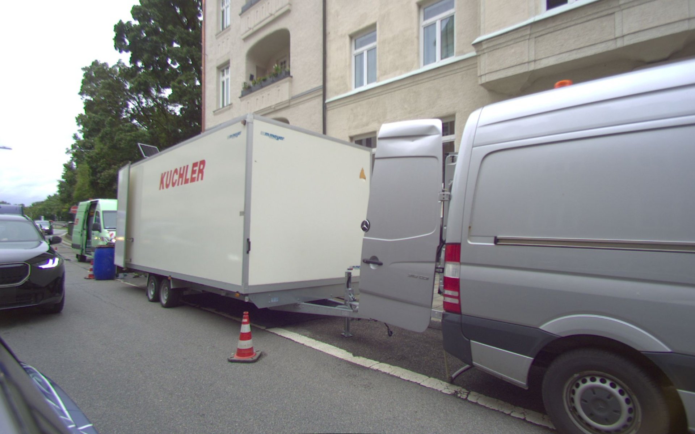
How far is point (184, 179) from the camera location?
19.9 ft

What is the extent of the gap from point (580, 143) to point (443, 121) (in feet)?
3.58

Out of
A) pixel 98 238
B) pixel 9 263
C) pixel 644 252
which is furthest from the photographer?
pixel 98 238

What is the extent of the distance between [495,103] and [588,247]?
133 centimetres

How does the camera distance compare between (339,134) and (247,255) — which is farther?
(339,134)

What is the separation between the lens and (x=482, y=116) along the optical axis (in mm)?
3082

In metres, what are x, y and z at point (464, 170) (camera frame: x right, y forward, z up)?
(1.05, 3.08, 0.38)

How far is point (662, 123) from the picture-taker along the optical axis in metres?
2.28

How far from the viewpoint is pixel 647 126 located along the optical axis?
2.32 m

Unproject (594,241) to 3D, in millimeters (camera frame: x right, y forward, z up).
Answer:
(1659, 2372, -165)

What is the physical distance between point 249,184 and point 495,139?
9.72ft

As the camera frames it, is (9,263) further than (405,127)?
Yes

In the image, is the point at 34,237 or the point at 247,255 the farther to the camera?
the point at 34,237

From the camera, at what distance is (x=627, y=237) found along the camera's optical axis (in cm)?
228

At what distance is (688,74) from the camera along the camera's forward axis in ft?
7.32

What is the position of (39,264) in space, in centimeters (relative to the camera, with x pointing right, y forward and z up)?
(-477, 569, -75)

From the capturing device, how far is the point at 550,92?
8.95ft

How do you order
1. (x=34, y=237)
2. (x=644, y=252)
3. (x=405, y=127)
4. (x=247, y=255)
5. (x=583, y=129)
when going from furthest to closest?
(x=34, y=237)
(x=247, y=255)
(x=405, y=127)
(x=583, y=129)
(x=644, y=252)

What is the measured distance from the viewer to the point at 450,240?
3140mm

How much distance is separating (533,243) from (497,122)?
1024 millimetres

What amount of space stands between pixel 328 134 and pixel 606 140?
12.5 feet

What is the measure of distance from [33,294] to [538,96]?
7.15 meters

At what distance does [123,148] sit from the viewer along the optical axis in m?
26.6
